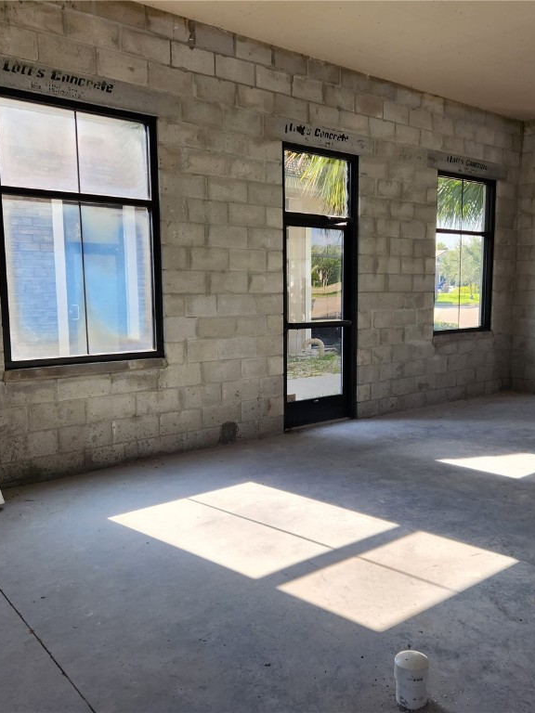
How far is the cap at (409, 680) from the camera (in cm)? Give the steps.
Endpoints: (412, 649), (409, 711)
Physical size ≈ 22.0 cm
Size in pixels = √((412 - 409)² + (711 - 649)²) = 62 px
Focal length ≈ 630 px
Distance = focal length · physical size / size in pixels = 630 · 22.0 / 62 = 223.5 cm
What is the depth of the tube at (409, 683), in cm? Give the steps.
Endpoints: (411, 649), (410, 711)
Physical size ≈ 22.1 cm
Size in pixels = √((411 - 410)² + (711 - 649)²) = 62 px
Distance = focal length · physical size / size in pixels = 630 · 22.1 / 62 = 224.6 cm
